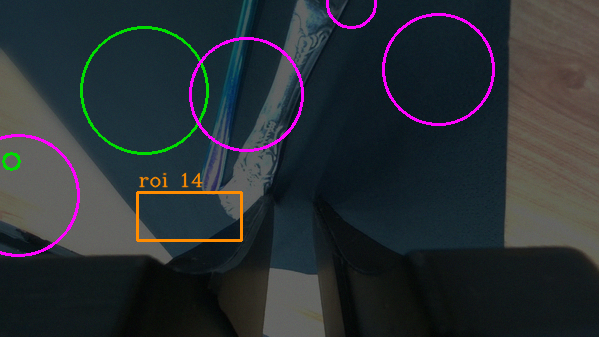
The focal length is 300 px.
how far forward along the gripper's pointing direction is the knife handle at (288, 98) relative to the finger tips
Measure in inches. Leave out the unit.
0.6

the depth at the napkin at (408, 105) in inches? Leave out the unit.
4.4

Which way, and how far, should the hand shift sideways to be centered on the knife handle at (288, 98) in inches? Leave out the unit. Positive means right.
-0.1

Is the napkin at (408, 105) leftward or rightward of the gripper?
right

